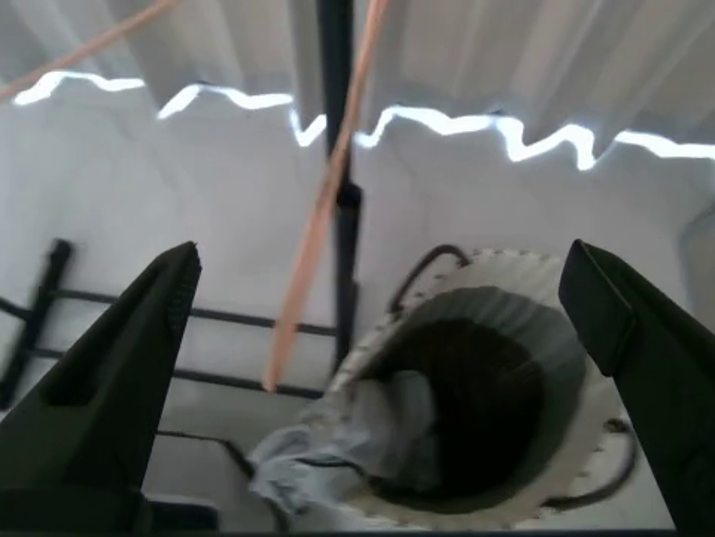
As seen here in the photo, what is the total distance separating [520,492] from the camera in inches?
27.18

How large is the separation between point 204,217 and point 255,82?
0.374 meters

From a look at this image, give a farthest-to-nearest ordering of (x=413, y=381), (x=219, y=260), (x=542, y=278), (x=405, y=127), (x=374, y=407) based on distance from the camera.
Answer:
(x=405, y=127)
(x=219, y=260)
(x=413, y=381)
(x=542, y=278)
(x=374, y=407)

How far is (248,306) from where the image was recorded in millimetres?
1121

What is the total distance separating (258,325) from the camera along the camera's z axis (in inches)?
43.25

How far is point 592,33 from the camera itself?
96.0 cm

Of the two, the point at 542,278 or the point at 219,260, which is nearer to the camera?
the point at 542,278

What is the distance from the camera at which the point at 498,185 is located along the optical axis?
1.247m

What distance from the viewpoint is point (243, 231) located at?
3.898ft

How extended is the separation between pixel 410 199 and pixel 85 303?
2.696 ft

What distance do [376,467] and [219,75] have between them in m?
1.039

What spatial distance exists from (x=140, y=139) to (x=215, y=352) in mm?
624

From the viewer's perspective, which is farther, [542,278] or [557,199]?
[557,199]

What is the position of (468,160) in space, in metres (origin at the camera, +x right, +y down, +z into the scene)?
(0.289, -0.283, 1.273)

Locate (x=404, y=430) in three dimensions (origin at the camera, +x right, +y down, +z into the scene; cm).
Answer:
(8.9, 31.0, 92.8)

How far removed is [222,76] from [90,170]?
1.392 ft

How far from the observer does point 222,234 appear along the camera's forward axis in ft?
3.883

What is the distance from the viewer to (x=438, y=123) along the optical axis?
4.246ft

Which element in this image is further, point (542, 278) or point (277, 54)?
point (277, 54)

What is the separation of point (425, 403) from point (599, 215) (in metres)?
0.663

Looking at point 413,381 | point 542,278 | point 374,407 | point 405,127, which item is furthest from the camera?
point 405,127

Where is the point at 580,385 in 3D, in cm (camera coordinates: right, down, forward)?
(36.3, 19.1, 79.4)

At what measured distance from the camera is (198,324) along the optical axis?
3.619ft
